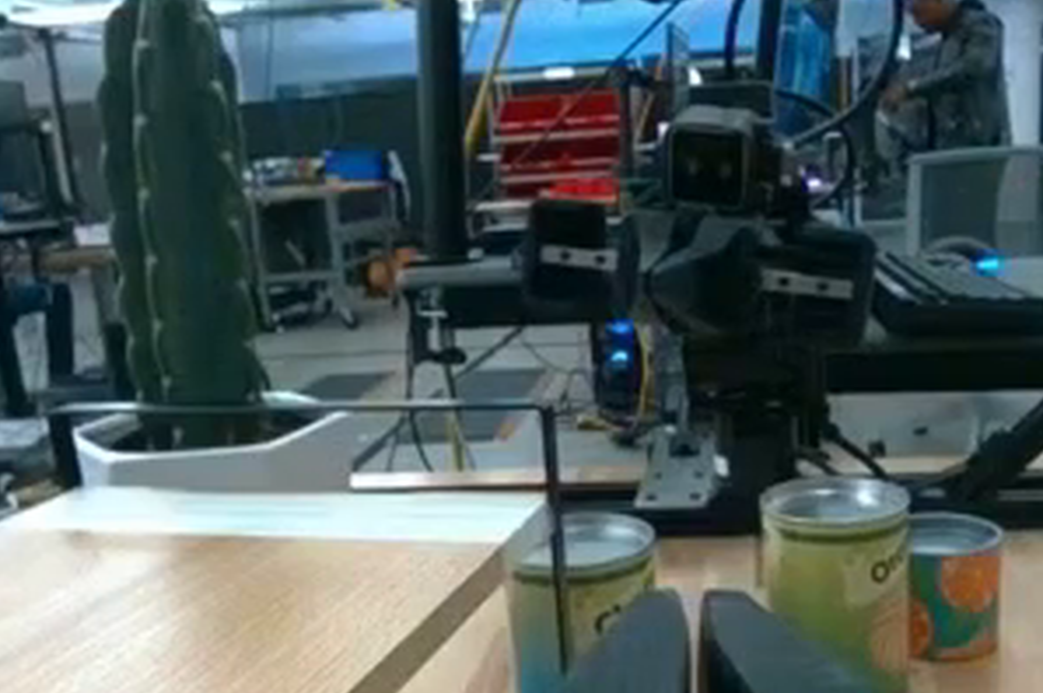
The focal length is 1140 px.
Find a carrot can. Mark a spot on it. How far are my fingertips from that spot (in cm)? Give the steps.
Where the fingertips would meet: at (692, 640), depth ≈ 11.0 cm
Carrot can: at (953, 540), depth ≈ 57.2 cm
Forward = object depth − fingertip depth = 57.2 − 11.0 = 46.2 cm
Right of the fingertips ≈ 17.5 cm
Down from the fingertips ≈ 3.1 cm
Total distance = √(forward² + right² + down²) = √(46.2² + 17.5² + 3.1²) = 49.5 cm
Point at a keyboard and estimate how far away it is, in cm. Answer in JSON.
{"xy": [939, 302], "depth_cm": 109.3}
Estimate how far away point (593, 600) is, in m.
0.41
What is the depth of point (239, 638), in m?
0.29
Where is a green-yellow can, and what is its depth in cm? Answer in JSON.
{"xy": [603, 537], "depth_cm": 43.4}
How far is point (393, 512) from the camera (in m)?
0.38
